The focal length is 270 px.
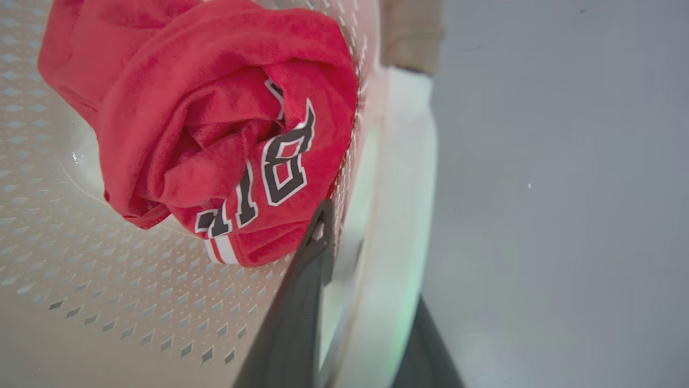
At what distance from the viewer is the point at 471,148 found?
0.687 ft

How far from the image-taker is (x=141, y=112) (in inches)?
4.97

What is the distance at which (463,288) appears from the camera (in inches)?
9.70

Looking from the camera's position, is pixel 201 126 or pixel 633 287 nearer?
pixel 201 126

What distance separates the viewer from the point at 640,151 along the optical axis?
196 millimetres

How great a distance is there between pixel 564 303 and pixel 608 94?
0.184 meters

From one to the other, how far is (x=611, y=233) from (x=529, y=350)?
136 mm

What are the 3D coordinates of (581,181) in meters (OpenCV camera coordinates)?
(0.191, -0.007, 0.208)

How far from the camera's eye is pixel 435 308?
0.840 feet

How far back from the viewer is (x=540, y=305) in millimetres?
243

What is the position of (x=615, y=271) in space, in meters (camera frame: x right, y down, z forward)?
(0.245, 0.073, 0.227)

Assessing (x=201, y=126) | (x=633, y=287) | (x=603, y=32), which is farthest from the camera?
(x=633, y=287)

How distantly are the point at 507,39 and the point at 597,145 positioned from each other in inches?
4.27

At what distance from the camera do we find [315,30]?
13.5cm

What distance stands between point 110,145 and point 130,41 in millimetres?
53

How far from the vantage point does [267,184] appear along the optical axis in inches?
6.07

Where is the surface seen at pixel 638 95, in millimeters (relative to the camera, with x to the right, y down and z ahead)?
(218, -70, 184)

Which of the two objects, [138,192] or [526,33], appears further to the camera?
[526,33]

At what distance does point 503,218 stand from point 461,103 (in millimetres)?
104

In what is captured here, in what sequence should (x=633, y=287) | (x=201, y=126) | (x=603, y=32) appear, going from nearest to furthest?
(x=201, y=126)
(x=603, y=32)
(x=633, y=287)

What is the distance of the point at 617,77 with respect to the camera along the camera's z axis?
0.599 ft

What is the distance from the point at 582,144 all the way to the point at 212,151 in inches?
10.25
